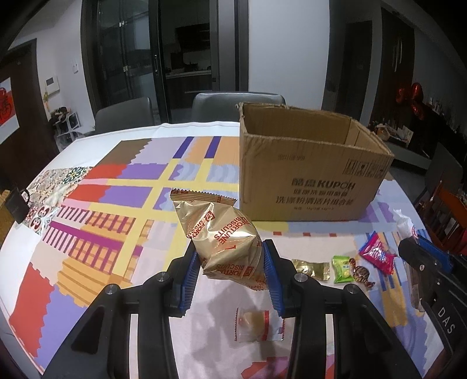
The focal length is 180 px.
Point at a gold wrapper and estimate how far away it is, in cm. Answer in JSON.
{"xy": [318, 271], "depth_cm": 21.2}
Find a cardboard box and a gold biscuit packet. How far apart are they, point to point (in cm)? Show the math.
Cardboard box: pixel (308, 165), depth ≈ 20.3 cm
Gold biscuit packet: pixel (226, 238), depth ≈ 9.6 cm
Offset across the image ≈ 11.6 cm
Depth offset = 20.3 − 9.6 = 10.7 cm
Distance = √(offset across the image² + depth offset²) = √(11.6² + 10.7²) = 15.8 cm
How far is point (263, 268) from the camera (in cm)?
10.0
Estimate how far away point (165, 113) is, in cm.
142.2
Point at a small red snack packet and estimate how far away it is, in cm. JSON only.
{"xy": [373, 252], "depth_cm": 21.3}
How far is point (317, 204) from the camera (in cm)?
25.2
